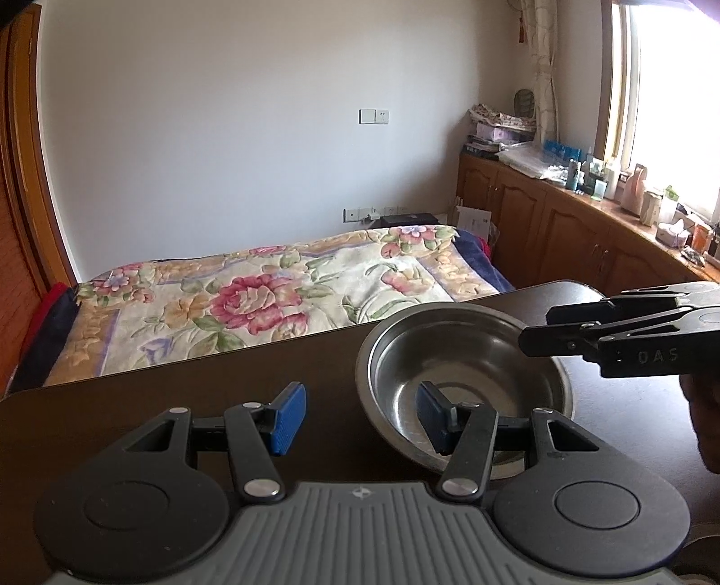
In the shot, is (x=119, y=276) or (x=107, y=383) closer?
(x=107, y=383)

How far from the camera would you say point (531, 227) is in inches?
56.26

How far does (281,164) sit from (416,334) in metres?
1.642

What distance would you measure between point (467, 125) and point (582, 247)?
3.446ft

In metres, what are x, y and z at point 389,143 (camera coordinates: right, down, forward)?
(0.126, -0.928, 1.677)

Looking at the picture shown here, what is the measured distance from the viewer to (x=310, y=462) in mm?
173

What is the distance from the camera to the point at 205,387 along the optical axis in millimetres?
211

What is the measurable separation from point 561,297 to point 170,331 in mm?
846

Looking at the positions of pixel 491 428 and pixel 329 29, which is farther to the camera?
pixel 329 29

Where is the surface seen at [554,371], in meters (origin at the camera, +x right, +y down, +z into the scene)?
(0.114, 0.035, 0.179)

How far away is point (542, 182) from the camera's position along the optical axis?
4.231 ft

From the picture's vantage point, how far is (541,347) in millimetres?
181

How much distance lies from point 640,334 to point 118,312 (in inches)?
41.81

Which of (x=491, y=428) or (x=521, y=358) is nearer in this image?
(x=491, y=428)

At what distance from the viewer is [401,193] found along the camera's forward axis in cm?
187.2

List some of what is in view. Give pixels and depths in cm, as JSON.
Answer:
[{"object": "dark brown table", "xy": [180, 399], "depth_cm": 20.1}, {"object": "shallow steel bowl", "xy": [463, 382], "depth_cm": 20.9}, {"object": "floral quilt", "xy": [270, 297], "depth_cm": 92.1}]

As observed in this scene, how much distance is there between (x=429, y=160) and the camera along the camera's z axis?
70.60 inches

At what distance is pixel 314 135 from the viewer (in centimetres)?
154.3
